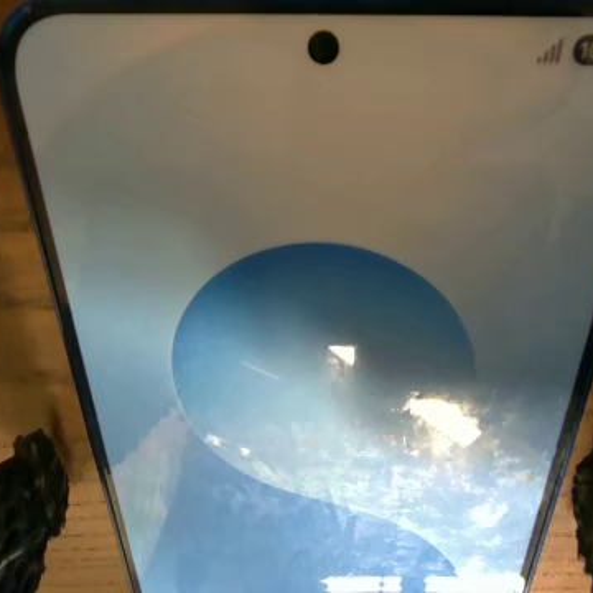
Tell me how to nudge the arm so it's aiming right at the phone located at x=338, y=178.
Right by 3 mm, up by 55 mm
